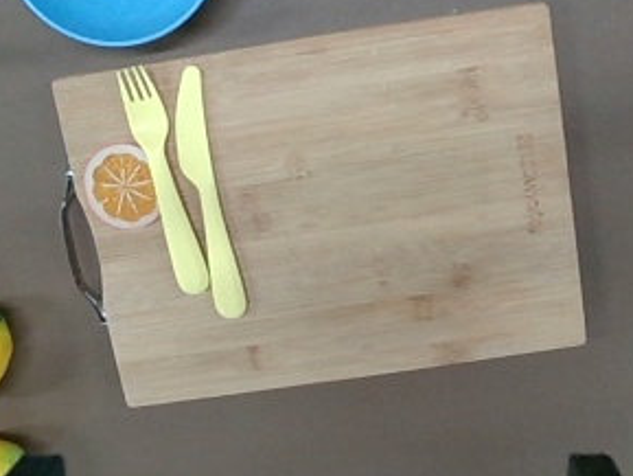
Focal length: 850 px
(1) Is the orange seen at <119, 191> too wide for the robot's fingers, which open to 3 inches? Answer in JSON.
Solution: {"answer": false}
(2) From the viewpoint of the camera, is the orange seen at <119, 191> to the right or left of the cutting board seen at <393, 154>? Answer in JSON.
Solution: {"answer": "left"}
